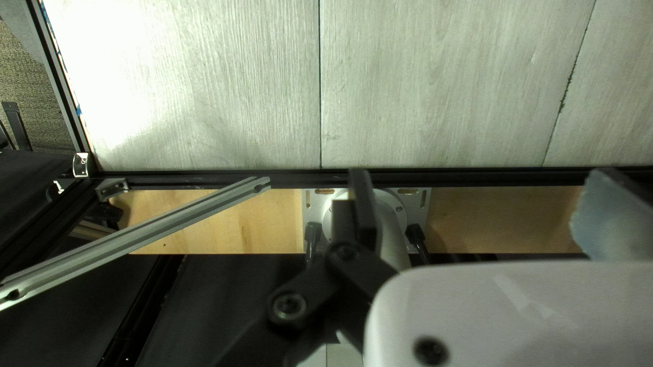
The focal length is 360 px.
Question: Can you see whether the spot at pixel [169, 170] or the spot at pixel [597, 221] is farther from the camera?
Answer: The spot at pixel [169, 170]

Question: I'd like the distance from the camera to the spot at pixel [387, 34].
Answer: 420 mm

Question: Tell me if the spot at pixel [479, 331] is farther away than the spot at pixel [488, 251].
Answer: No

Question: I'd like the distance from the camera to the spot at pixel [305, 218].
Answer: 548 mm

